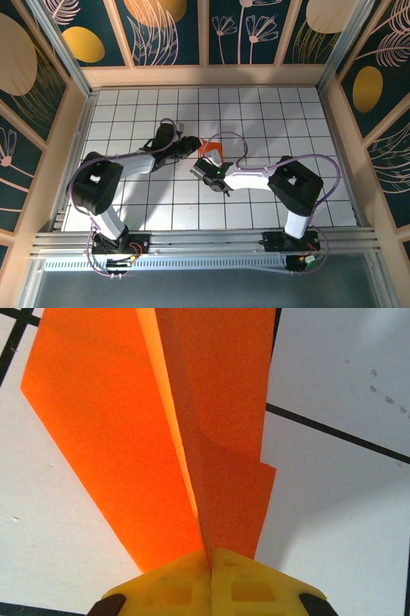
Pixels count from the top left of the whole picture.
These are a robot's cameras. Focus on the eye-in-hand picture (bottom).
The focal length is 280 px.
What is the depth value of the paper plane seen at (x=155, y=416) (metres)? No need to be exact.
Approximately 0.11 m
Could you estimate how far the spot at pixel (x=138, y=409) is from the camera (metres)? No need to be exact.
Approximately 0.11 m
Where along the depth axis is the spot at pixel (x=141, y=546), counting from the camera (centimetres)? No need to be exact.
Approximately 11 cm
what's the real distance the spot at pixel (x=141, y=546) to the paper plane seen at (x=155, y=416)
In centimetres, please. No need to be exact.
Approximately 5 cm
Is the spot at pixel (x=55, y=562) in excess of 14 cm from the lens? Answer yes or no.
No
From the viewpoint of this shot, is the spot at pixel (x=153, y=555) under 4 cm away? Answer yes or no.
No
